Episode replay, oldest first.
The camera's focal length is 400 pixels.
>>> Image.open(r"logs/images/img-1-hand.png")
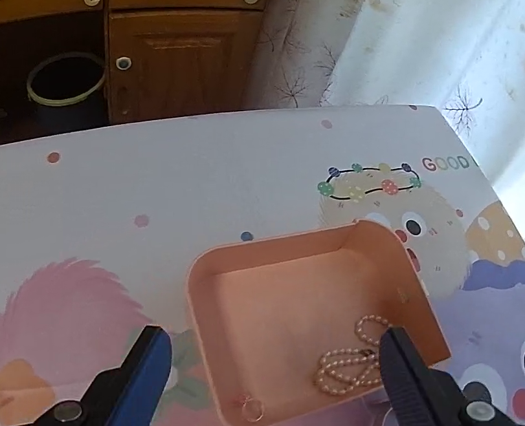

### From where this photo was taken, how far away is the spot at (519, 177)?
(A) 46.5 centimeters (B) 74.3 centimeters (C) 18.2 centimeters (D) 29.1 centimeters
(A) 46.5 centimeters

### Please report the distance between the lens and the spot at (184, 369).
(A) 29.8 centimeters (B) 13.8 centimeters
(A) 29.8 centimeters

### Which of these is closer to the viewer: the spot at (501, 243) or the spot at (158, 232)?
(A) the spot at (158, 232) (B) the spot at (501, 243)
(A) the spot at (158, 232)

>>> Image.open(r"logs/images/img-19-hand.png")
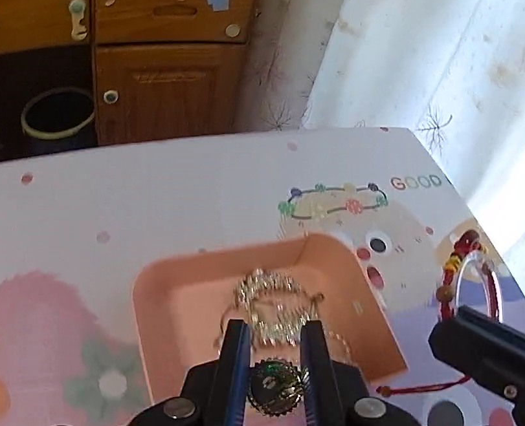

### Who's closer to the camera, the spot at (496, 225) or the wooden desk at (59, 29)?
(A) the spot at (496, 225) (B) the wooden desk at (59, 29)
(A) the spot at (496, 225)

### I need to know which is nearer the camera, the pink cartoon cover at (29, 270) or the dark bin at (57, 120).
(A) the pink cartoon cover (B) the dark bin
(A) the pink cartoon cover

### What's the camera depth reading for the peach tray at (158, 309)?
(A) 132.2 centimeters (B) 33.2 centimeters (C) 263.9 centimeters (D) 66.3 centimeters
(B) 33.2 centimeters

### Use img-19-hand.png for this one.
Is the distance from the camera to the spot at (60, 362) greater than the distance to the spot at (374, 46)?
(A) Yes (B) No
(B) No

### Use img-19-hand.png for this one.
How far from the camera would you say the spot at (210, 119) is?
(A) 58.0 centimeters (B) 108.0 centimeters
(B) 108.0 centimeters

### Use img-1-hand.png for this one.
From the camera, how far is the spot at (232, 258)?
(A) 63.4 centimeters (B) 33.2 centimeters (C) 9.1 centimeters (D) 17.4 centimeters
(B) 33.2 centimeters

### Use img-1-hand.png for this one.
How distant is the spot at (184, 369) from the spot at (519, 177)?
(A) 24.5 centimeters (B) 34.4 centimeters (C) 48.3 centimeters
(C) 48.3 centimeters

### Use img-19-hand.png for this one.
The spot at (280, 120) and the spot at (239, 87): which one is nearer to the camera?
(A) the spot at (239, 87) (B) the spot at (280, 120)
(B) the spot at (280, 120)

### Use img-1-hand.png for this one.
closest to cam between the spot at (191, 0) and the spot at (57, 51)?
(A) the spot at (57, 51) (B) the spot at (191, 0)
(B) the spot at (191, 0)

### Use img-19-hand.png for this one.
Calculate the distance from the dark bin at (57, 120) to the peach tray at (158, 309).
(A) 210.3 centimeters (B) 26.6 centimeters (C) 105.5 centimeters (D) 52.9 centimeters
(C) 105.5 centimeters

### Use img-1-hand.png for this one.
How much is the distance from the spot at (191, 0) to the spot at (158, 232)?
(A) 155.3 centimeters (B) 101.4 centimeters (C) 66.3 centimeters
(C) 66.3 centimeters

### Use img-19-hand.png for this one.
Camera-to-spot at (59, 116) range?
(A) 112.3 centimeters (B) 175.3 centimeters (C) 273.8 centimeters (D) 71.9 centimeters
(A) 112.3 centimeters

